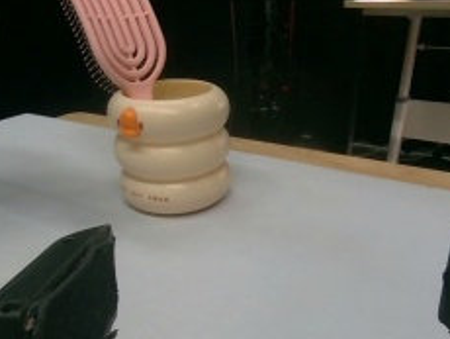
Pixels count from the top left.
> Would lifting the pink hairbrush straight up in the picture leave it on the right side of the image?
No
> If arms enter from the left and right edges of the photo and the nearer arm always does the grasp, should the left arm take the pink hairbrush?
Yes
